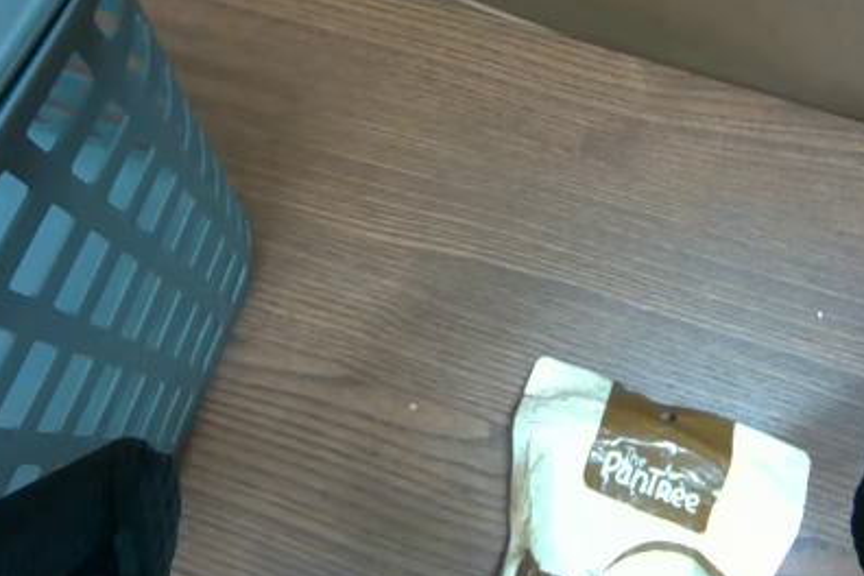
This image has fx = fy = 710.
Operator: Q: fingertip offset to the brown snack bag at pixel [660, 492] in gripper frame?
Robot: 3.0 inches to the right, 8.0 inches down and 7.5 inches forward.
Operator: What's the fingertip-to-target distance if the target is the basket at pixel [29, 228]?
Robot: About 6.3 inches.
